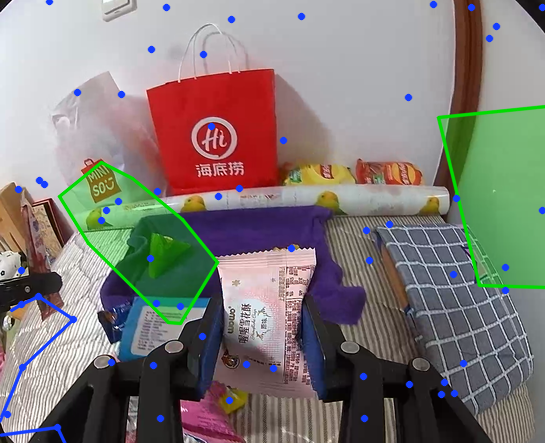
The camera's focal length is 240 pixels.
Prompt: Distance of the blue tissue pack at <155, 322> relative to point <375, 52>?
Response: 619 millimetres

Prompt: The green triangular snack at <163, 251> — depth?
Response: 346 millimetres

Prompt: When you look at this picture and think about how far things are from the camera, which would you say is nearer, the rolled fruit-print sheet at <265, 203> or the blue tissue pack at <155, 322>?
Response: the blue tissue pack

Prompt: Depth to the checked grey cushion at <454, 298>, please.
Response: 270 millimetres

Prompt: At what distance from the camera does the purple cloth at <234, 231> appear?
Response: 432 millimetres

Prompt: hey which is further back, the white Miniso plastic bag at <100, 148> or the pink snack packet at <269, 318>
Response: the white Miniso plastic bag

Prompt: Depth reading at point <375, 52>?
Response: 398 millimetres

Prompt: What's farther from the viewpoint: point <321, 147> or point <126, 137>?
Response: point <321, 147>

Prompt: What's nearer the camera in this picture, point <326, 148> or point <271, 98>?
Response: point <271, 98>

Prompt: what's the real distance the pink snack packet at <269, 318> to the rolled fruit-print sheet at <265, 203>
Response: 341 millimetres

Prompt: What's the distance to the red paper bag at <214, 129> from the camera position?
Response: 402 millimetres

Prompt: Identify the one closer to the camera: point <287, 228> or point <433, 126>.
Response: point <287, 228>

